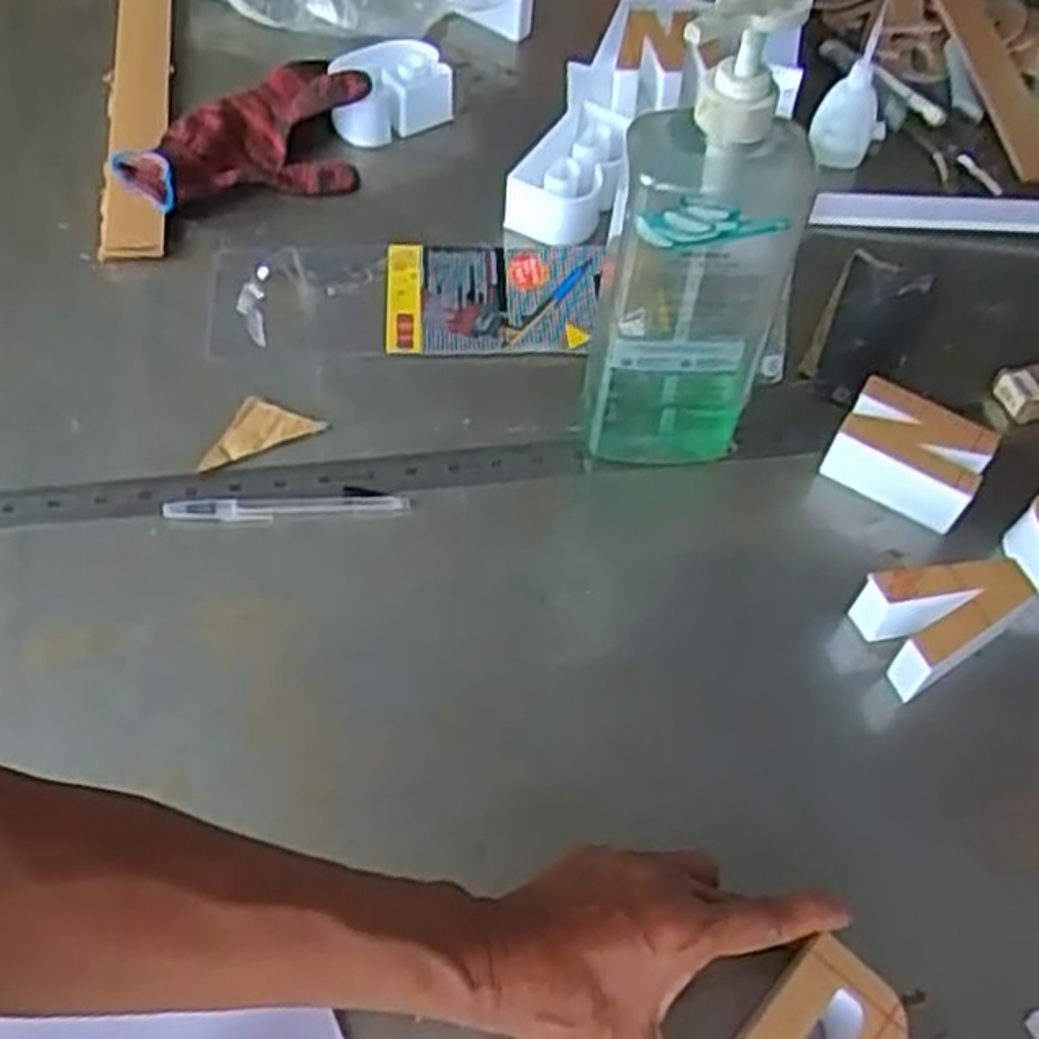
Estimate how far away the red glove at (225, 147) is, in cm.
77.6
